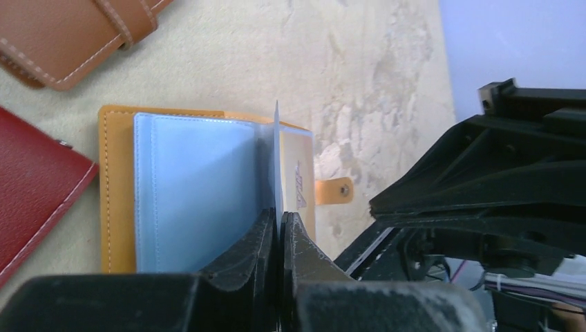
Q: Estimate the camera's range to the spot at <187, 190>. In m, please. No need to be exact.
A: 0.13 m
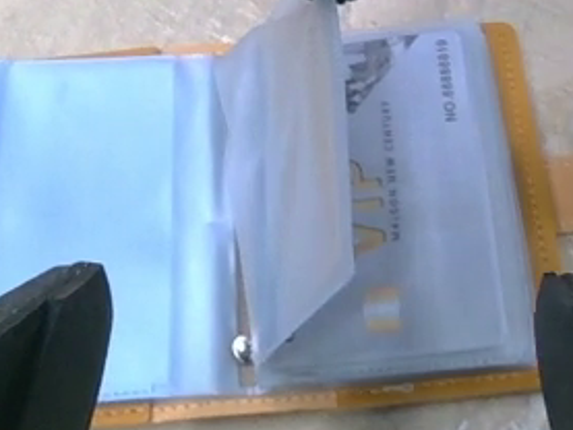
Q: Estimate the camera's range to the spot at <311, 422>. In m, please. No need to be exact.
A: 0.22 m
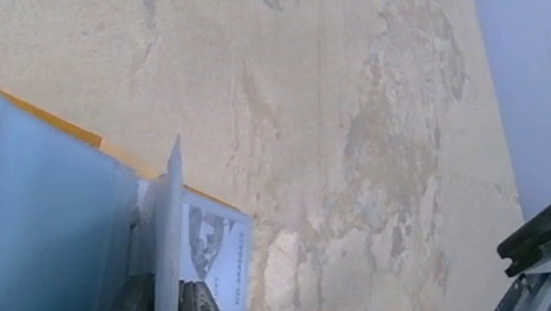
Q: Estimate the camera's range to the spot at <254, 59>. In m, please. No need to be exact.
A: 0.28 m
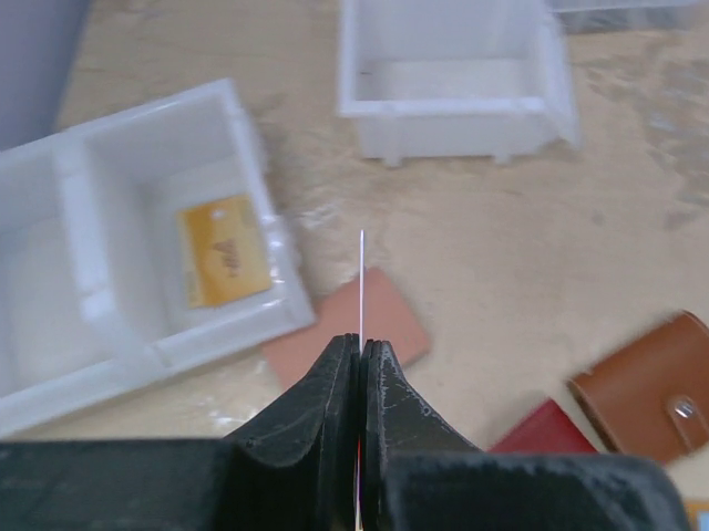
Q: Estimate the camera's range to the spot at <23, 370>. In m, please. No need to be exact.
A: 0.38 m
